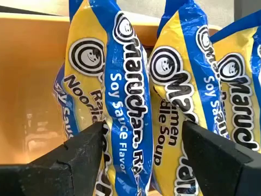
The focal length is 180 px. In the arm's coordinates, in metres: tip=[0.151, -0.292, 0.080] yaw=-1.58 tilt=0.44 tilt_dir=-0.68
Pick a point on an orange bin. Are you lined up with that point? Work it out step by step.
Orange bin: at (12, 81)
Spot straight below the gripper: (147, 128)
Error right in the image ≈ -0.100 m
Error up in the image ≈ 0.032 m
Image right, in the arm's axes = (cos(yaw), sin(yaw)) = (cos(-1.58), sin(-1.58)) = (-0.009, -1.000)
Image up, in the arm's axes = (-sin(yaw), cos(yaw)) = (1.000, -0.009)
Move = error right × image right + error up × image up = -0.100 × (-0.009, -1.000) + 0.032 × (1.000, -0.009) = (0.033, 0.100) m
Goal = tip + move = (0.151, -0.292) + (0.033, 0.100) = (0.184, -0.192) m
Distance to move = √(0.033² + 0.100²) = 0.105 m
Lined up (within 0.02 m)? 0.105 ≥ 0.02, so no
